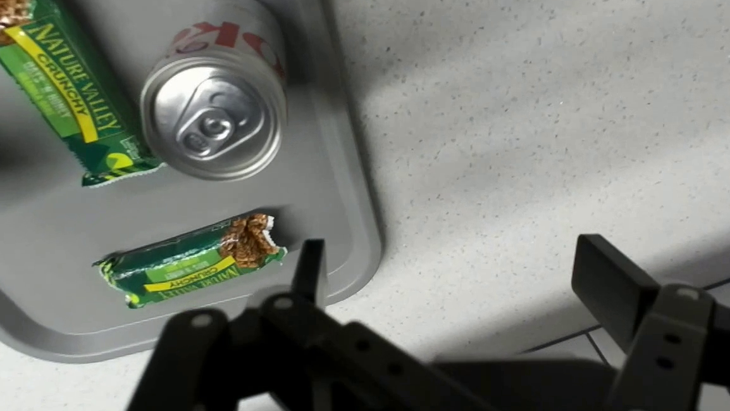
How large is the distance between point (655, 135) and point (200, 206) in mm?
342

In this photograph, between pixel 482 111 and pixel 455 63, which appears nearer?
pixel 455 63

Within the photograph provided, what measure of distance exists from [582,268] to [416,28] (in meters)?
0.182

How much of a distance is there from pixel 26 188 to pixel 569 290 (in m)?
0.452

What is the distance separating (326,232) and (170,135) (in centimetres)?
18.9

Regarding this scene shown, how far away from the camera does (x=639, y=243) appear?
42.0 centimetres

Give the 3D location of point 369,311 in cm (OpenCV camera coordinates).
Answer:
(0.4, 9.7, 42.5)

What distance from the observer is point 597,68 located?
0.310 m

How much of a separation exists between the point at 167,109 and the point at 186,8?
0.104m

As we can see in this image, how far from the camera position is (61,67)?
23.8cm

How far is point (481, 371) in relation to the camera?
0.091 metres

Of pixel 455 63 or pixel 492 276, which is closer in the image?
pixel 455 63

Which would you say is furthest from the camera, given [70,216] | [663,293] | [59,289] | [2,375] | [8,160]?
[2,375]

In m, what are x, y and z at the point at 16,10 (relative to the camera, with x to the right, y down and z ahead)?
(-0.167, -0.093, 0.220)

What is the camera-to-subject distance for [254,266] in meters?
0.339

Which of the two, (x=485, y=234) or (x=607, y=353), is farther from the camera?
(x=607, y=353)

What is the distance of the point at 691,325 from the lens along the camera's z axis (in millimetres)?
94

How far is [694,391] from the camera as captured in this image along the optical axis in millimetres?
76

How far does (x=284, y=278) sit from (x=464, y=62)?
0.715ft

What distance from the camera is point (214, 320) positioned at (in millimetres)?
106

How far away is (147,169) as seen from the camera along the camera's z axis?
0.932ft

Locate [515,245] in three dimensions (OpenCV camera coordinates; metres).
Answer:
(0.131, 0.034, 0.401)

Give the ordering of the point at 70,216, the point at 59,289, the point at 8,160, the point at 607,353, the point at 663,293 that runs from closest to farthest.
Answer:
the point at 663,293
the point at 8,160
the point at 70,216
the point at 59,289
the point at 607,353
